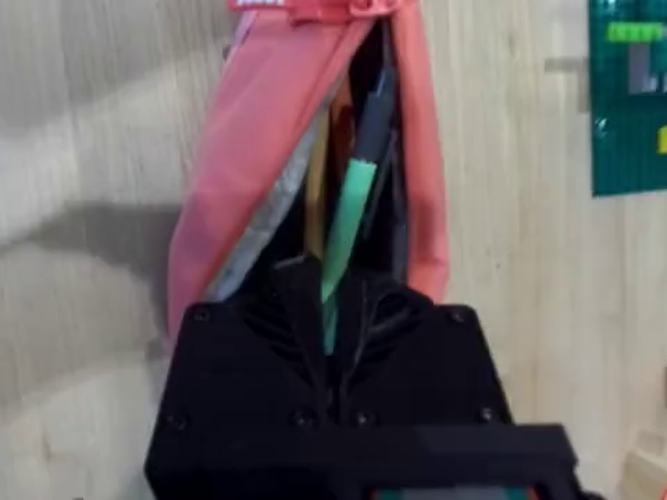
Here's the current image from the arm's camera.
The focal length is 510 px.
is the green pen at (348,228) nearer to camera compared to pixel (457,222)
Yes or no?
yes
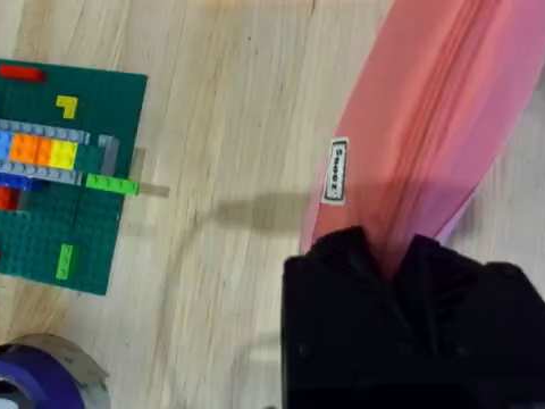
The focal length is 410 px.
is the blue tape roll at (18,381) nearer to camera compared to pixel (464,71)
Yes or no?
no
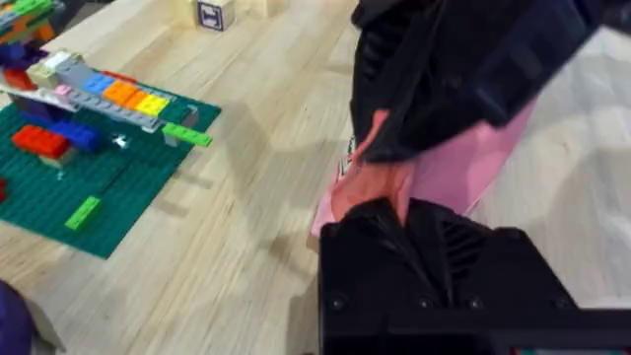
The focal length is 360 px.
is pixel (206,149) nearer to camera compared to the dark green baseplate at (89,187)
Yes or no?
no
